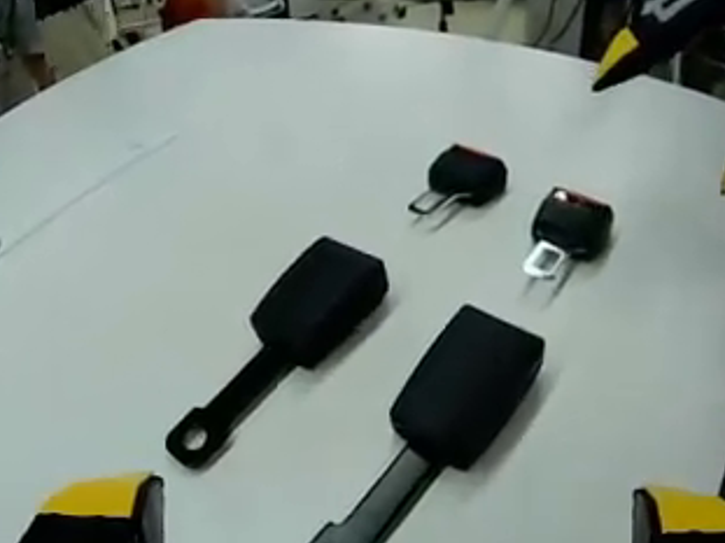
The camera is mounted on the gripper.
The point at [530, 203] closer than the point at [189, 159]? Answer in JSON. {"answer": true}
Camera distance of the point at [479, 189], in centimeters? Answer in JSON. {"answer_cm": 35.9}
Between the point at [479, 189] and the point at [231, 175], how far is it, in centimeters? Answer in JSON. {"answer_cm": 21.7}
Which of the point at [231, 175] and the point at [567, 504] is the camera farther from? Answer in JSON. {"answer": "point at [231, 175]"}
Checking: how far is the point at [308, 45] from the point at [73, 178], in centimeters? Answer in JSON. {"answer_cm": 42.0}
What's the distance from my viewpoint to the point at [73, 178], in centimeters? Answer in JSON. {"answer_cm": 46.3}
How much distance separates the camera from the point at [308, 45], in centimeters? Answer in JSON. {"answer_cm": 71.0}
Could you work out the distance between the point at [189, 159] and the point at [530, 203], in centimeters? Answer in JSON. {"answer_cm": 32.0}
